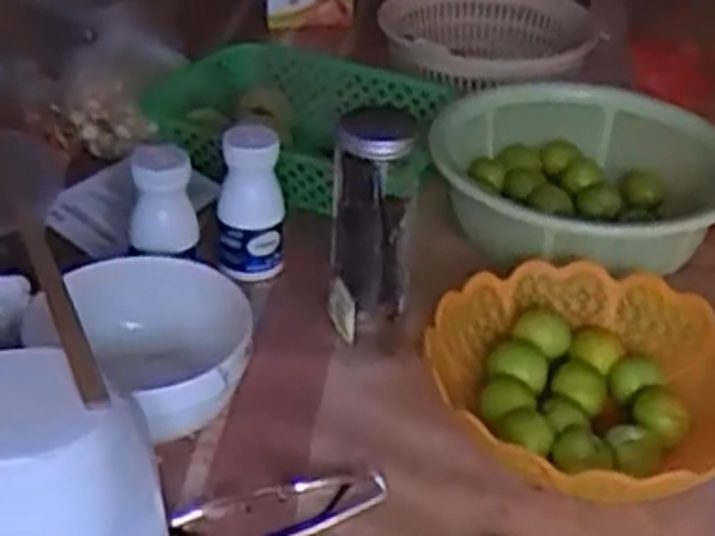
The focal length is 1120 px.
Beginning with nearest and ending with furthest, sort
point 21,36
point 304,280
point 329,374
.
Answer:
1. point 329,374
2. point 304,280
3. point 21,36

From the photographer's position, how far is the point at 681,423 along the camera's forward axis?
67.4 centimetres

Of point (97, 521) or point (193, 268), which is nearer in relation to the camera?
point (97, 521)

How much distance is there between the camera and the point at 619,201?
0.893 meters

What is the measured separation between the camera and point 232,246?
81.0 centimetres

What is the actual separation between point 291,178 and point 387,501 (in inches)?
12.75

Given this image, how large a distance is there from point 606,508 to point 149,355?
0.304 meters

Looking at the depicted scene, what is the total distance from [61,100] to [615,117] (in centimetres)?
48.4

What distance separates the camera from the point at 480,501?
2.154ft

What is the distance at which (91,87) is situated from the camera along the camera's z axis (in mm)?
982

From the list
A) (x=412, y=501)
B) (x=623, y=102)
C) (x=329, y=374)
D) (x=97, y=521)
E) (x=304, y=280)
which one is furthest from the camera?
(x=623, y=102)

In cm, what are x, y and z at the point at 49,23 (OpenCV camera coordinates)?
(-29.6, -23.5, 106.9)

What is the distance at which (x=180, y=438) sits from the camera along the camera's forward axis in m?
0.669

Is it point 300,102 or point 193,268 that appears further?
point 300,102

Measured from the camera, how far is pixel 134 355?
738mm

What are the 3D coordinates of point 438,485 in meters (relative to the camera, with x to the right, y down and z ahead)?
(0.047, 0.126, 0.660)

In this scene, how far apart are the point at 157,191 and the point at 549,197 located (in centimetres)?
32.6

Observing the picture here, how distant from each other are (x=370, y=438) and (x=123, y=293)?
0.184m

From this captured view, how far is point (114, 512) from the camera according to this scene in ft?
1.790

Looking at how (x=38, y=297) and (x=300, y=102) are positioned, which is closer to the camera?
(x=38, y=297)

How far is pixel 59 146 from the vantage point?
0.950 m

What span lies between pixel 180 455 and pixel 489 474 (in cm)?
18.4

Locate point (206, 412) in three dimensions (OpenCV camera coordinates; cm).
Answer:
(-8.8, 8.4, 65.7)
